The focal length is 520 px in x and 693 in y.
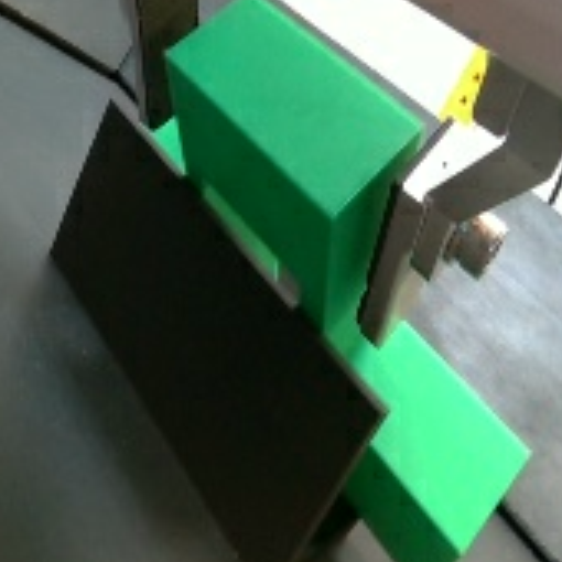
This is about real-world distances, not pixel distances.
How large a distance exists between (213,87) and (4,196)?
110 millimetres

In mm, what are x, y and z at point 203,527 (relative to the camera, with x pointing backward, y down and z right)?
(-137, 50, -21)

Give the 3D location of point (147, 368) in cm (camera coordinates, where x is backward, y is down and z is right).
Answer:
(-15.8, 2.0, -4.2)

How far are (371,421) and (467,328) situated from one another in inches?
10.96

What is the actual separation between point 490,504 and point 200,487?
0.255 ft

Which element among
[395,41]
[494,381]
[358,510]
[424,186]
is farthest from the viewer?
[395,41]

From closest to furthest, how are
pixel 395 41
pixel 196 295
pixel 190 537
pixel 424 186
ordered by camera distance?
pixel 424 186
pixel 190 537
pixel 196 295
pixel 395 41

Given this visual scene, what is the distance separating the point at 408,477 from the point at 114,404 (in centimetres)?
8.4

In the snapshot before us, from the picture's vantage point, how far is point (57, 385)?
13.6 cm

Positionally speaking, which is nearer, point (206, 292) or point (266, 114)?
point (266, 114)

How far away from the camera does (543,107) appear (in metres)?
0.089

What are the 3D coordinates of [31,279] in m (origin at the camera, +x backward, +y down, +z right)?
(-0.163, 0.000, -0.082)

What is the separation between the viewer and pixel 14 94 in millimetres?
283

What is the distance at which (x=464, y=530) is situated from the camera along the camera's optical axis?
136 millimetres

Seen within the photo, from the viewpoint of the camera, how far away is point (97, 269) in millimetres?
171

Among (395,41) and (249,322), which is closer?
(249,322)

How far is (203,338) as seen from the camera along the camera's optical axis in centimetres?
14.8

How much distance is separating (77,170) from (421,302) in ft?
0.817

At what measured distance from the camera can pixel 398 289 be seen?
0.388 ft

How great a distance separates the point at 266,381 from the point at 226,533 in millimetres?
34

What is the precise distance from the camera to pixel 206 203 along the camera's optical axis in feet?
0.505

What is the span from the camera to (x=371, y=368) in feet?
0.511

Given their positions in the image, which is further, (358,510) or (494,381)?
(494,381)
